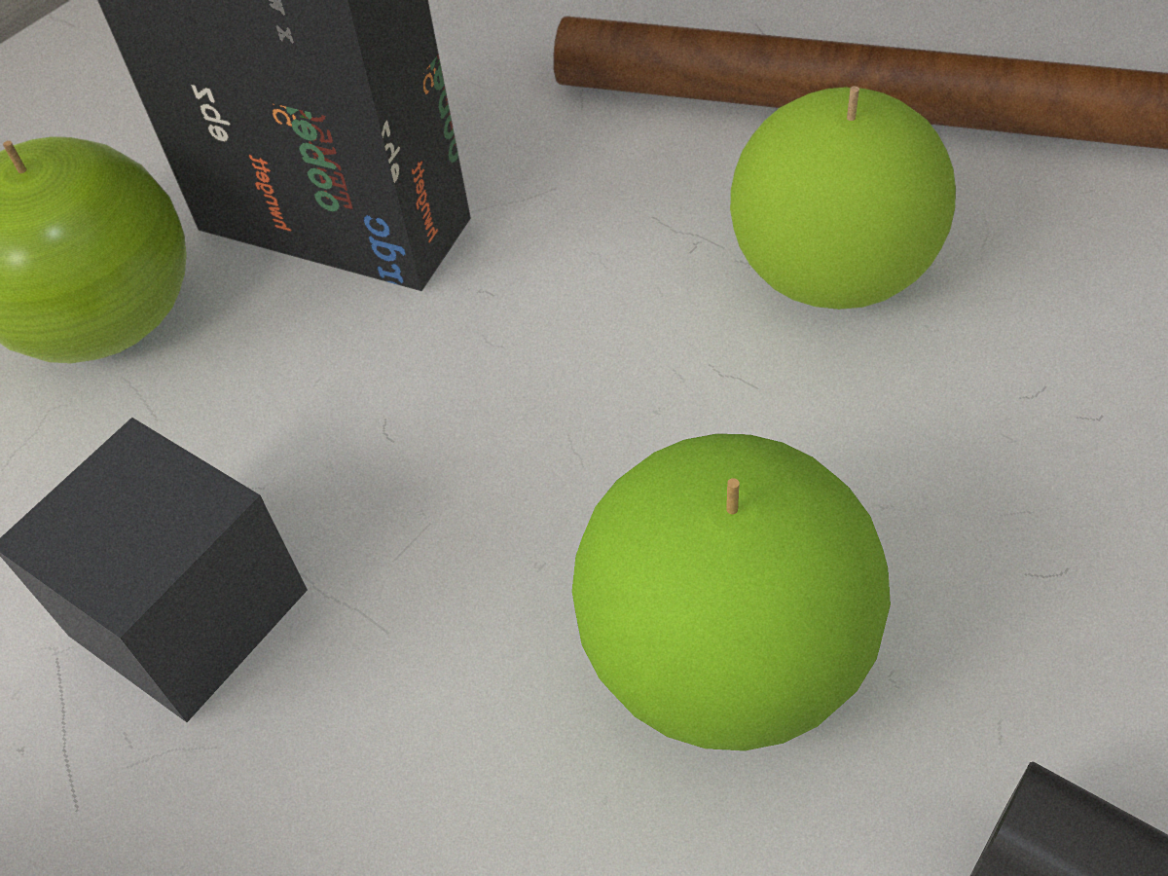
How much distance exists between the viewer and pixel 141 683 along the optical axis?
32.4cm

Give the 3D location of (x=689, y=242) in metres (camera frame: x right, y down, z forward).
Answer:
(0.036, -0.066, 0.420)

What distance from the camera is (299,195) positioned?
0.400 metres

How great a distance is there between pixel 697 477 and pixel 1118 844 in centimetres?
11.5

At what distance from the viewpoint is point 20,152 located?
37.2 centimetres

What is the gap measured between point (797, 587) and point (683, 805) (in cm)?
7.3

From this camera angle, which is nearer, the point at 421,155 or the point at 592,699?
the point at 592,699

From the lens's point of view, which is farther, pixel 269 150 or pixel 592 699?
pixel 269 150

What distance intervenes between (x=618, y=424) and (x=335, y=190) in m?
0.117

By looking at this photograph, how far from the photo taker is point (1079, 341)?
382 millimetres

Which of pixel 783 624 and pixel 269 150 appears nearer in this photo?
pixel 783 624

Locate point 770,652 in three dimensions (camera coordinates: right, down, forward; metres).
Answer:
(0.040, 0.046, 0.263)

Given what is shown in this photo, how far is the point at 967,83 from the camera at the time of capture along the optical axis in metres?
0.425

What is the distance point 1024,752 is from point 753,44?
26.2 centimetres

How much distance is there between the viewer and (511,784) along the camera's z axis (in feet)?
1.015

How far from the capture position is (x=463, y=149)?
0.458m

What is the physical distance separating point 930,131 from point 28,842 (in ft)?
1.027

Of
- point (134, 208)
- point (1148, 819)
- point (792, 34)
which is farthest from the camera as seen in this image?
point (792, 34)

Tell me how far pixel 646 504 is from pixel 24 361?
24.2 centimetres

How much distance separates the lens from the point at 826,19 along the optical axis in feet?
1.605

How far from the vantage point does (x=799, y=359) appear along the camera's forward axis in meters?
0.385

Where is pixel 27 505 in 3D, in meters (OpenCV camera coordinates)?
(-0.168, 0.020, 0.373)

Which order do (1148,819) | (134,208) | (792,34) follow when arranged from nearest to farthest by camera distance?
(1148,819) → (134,208) → (792,34)
